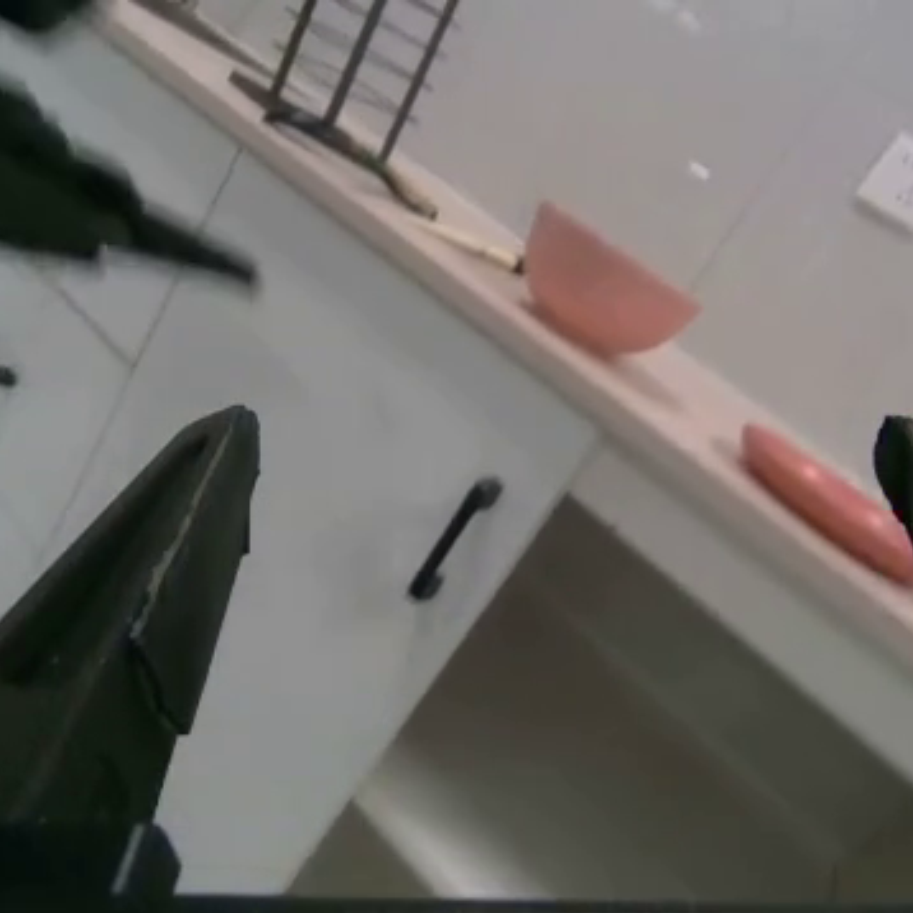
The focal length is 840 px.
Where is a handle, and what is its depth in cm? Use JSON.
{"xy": [483, 496], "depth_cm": 57.2}
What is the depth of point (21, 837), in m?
0.062
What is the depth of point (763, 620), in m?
0.497
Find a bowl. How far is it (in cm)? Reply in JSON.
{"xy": [603, 302], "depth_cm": 59.0}
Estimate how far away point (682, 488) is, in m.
0.516
